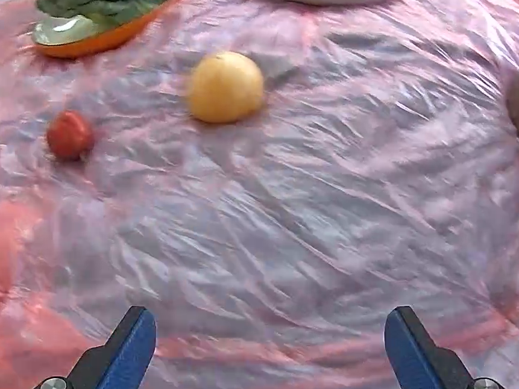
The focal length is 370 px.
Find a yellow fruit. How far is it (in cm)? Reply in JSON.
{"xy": [226, 88], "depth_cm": 22.5}
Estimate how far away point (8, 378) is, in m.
0.142
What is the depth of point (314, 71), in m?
0.256
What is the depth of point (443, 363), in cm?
7.9
